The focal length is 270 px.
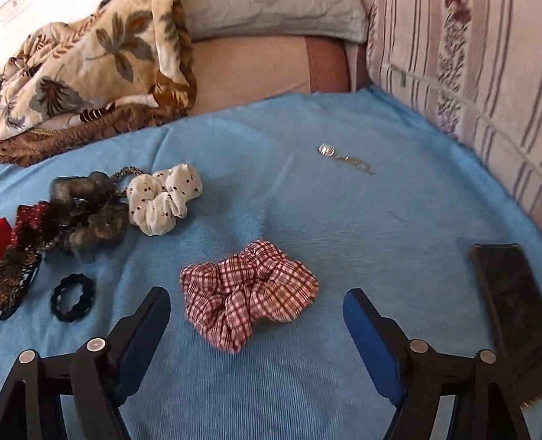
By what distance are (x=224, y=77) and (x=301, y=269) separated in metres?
0.46

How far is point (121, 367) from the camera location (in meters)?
0.06

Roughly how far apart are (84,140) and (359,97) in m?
0.60

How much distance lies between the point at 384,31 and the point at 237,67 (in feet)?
1.01

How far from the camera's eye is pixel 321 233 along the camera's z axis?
0.781 feet

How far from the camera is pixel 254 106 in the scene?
0.48 m

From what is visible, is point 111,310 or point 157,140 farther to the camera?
point 157,140

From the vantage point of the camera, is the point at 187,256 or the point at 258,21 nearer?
the point at 187,256

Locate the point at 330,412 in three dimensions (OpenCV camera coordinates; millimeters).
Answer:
(38, 116, 128)

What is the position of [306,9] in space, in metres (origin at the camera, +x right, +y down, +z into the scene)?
(0.075, -0.409, 0.395)

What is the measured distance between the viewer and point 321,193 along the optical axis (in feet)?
0.92

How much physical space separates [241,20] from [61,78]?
1.240 ft

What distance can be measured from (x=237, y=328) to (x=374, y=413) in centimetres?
10.4

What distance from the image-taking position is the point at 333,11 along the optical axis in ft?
1.32

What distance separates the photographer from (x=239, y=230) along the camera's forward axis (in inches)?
9.80

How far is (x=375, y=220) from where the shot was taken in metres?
0.24

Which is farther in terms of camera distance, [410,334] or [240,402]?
[410,334]

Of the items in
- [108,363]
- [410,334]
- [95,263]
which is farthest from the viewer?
[95,263]

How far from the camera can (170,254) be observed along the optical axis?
233 millimetres

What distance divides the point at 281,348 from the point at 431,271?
14.1cm

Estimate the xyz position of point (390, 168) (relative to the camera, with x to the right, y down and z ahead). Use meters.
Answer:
(0.151, -0.065, 0.308)

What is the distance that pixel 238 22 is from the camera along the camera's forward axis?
0.40 meters

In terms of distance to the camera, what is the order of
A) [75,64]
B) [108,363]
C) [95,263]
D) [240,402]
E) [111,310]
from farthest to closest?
[75,64], [95,263], [111,310], [240,402], [108,363]
